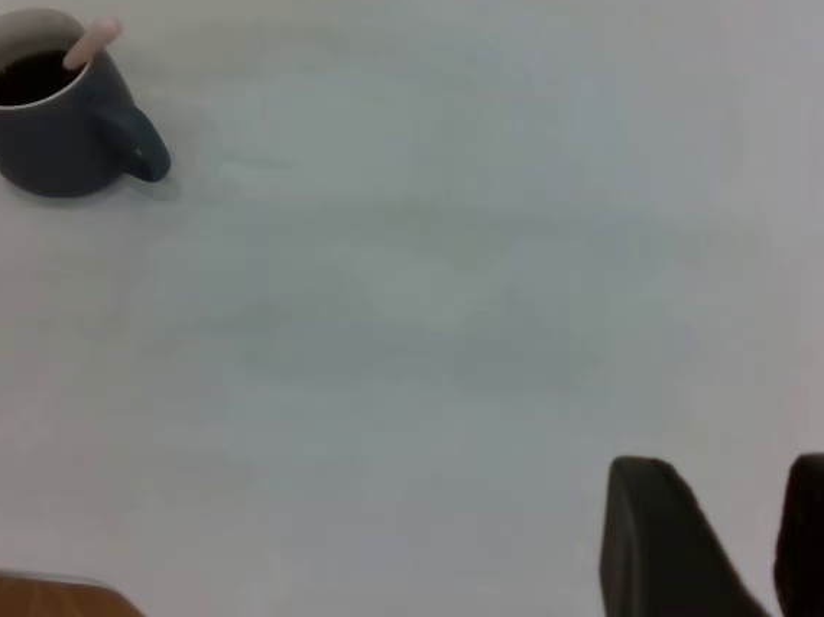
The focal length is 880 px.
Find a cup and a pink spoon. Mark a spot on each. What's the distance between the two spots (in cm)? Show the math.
Cup: pixel (64, 143), depth ≈ 52.5 cm
Pink spoon: pixel (100, 32), depth ≈ 50.5 cm
Difference in the image plane ≈ 6.6 cm
Depth difference = 52.5 - 50.5 = 2.0 cm
Distance = sqrt(difference in the image plane^2 + depth difference^2) = sqrt(6.6^2 + 2.0^2) = 6.9 cm
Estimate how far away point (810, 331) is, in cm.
53.5
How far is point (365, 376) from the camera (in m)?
0.517
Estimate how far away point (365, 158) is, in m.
0.594
